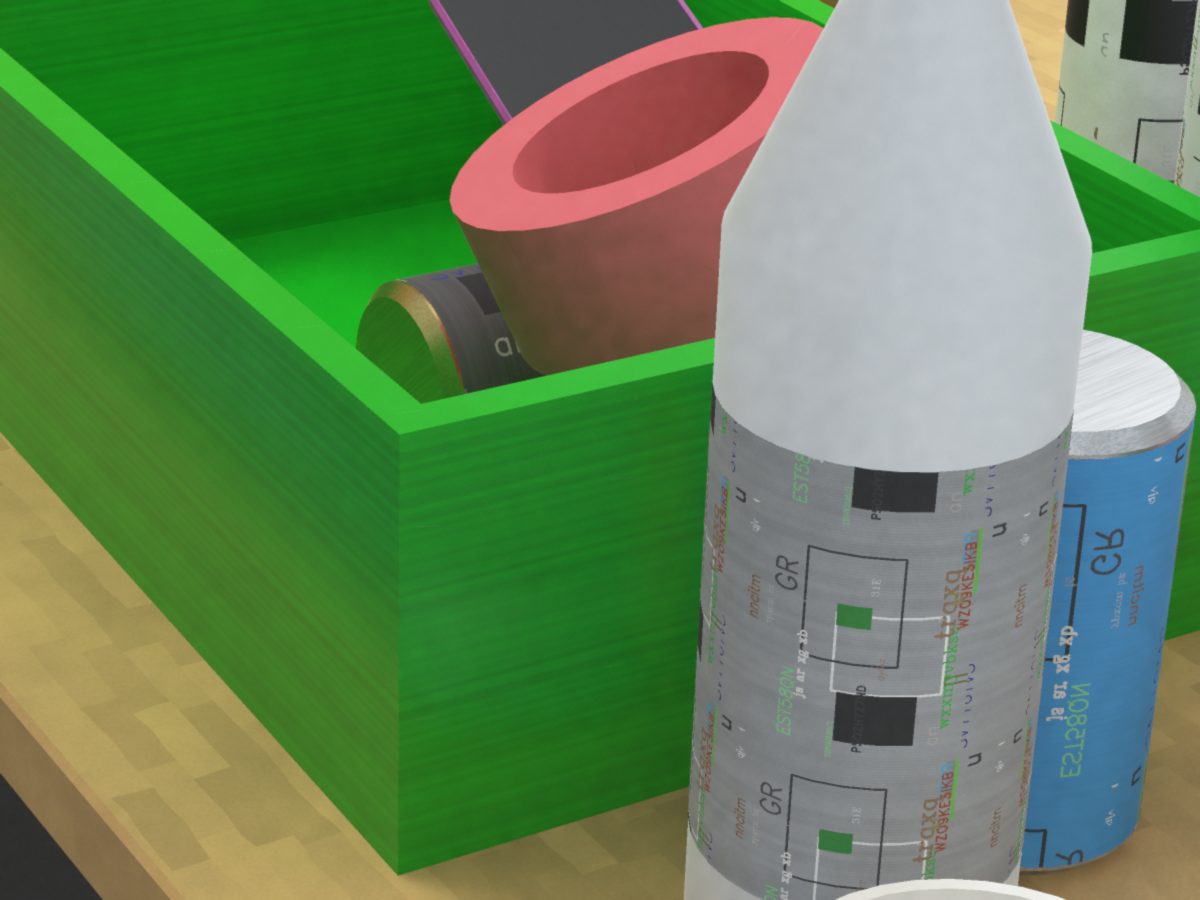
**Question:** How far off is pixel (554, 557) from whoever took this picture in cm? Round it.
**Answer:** 71 cm.

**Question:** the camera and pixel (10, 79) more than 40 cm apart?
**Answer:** Yes.

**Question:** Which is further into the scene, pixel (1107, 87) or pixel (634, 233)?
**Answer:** Pixel (1107, 87).

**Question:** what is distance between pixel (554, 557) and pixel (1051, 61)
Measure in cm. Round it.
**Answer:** 62 cm.

